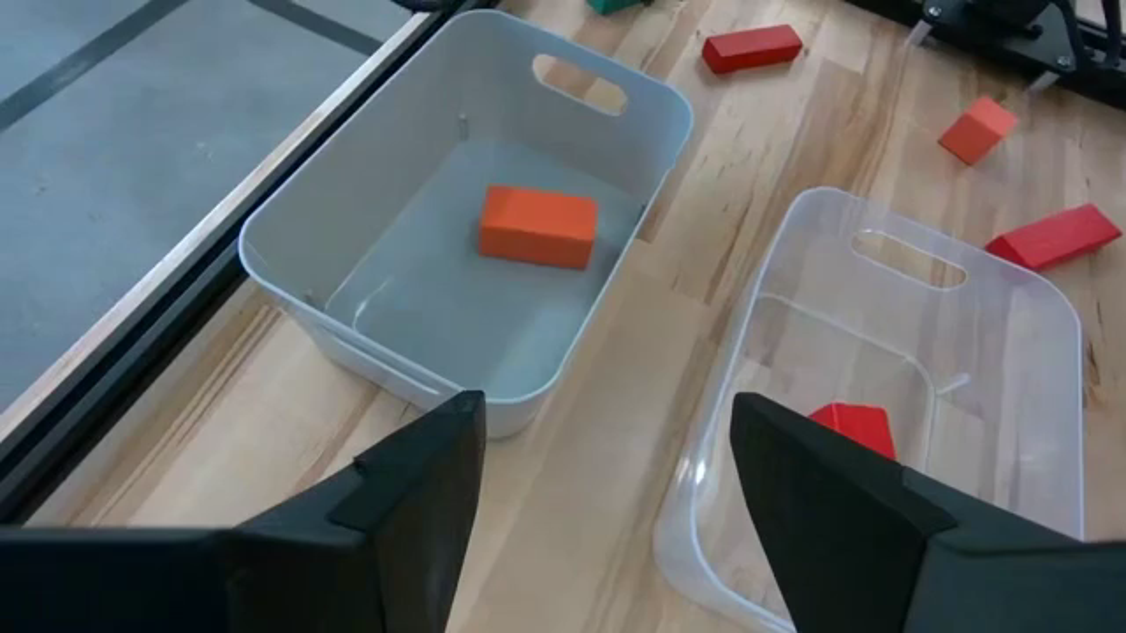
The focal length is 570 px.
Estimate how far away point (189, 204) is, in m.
1.287
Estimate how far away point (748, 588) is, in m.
0.265
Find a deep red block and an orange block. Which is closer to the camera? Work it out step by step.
Deep red block: pixel (857, 421), depth ~ 27.6 cm
Orange block: pixel (537, 222), depth ~ 30.5 cm
Compare the depths: 27.6 < 30.5
Closer to the camera: deep red block
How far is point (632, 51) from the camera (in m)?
0.428
